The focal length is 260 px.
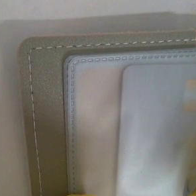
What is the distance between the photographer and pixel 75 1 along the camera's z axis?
0.082 meters

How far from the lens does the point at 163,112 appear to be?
88mm

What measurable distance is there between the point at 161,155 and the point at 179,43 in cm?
3.8

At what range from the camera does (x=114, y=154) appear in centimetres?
8.8

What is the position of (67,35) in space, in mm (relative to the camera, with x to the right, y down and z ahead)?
(-9, -19, 79)

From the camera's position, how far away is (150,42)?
8.4cm

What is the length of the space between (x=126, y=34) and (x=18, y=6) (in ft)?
0.110

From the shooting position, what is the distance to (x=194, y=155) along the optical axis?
96mm

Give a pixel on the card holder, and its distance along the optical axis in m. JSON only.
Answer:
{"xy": [44, 118], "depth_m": 0.080}

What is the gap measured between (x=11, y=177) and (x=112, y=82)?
0.045 m

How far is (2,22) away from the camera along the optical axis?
75 mm

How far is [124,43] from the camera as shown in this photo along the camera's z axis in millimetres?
82

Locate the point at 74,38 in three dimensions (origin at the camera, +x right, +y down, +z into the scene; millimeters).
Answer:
(-7, -18, 79)

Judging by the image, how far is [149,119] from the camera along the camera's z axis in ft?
0.287
